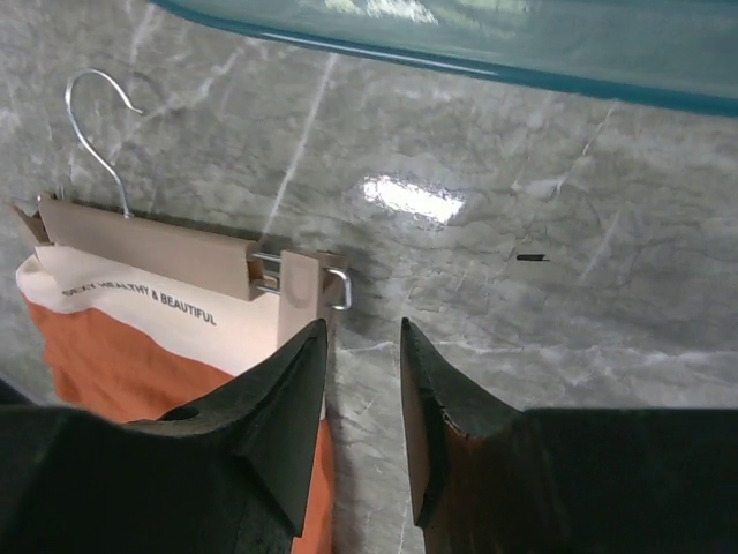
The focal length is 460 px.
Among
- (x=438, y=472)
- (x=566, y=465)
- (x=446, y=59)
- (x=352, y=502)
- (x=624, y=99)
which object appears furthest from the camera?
(x=352, y=502)

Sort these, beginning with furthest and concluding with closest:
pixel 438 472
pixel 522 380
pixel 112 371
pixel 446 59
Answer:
pixel 112 371 > pixel 522 380 > pixel 446 59 > pixel 438 472

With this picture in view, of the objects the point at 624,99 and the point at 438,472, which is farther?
the point at 624,99

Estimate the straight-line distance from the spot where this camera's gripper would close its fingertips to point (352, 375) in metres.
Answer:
0.09

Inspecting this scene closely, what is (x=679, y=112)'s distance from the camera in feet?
0.43

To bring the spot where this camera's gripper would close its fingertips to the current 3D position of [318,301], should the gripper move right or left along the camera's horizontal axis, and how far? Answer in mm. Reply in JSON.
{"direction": "left", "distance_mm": 19}

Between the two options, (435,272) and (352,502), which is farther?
(352,502)

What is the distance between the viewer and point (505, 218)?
167mm

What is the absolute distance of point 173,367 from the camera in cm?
31.1

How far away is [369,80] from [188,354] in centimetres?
21.6

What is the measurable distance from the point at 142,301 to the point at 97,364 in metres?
0.12

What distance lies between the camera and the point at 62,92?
265 mm

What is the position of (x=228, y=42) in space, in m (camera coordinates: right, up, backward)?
(-0.065, 0.101, -0.196)

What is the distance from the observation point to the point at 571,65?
139 millimetres

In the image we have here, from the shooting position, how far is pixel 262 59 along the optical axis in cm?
19.1

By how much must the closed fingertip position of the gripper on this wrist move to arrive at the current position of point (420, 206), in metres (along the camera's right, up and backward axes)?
(0.022, 0.046, -0.032)

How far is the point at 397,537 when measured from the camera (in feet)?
0.89

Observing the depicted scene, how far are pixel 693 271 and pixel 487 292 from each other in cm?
6.9

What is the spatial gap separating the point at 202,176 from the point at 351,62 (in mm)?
106

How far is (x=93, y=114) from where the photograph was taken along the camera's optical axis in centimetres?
25.8

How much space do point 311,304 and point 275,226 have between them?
5.4cm

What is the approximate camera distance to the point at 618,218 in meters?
0.15

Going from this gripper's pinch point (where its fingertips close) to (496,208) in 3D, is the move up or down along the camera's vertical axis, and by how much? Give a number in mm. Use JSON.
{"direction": "up", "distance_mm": 43}

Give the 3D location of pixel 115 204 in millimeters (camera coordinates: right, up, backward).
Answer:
(-164, 44, -282)

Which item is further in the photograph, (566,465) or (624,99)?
(624,99)

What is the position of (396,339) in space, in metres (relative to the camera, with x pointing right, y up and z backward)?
(0.009, -0.031, -0.214)

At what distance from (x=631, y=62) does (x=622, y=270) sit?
6.5 centimetres
